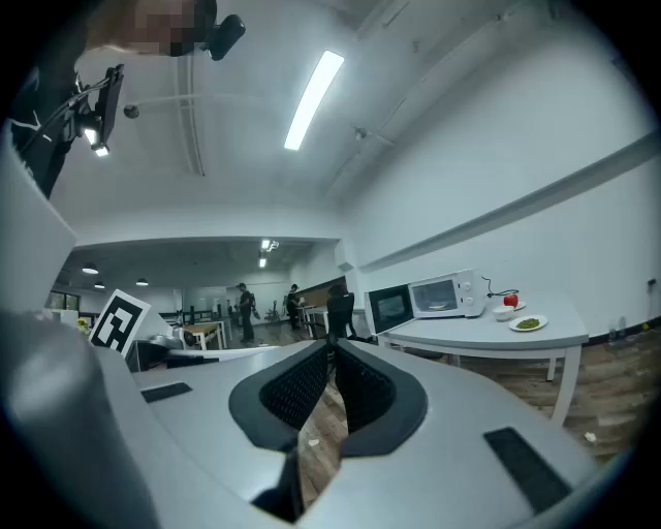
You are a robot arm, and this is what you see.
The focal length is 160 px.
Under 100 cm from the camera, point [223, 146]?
no
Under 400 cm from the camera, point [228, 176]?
yes
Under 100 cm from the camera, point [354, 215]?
no
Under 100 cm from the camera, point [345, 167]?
no
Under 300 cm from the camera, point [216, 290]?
no
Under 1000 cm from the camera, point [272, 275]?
yes
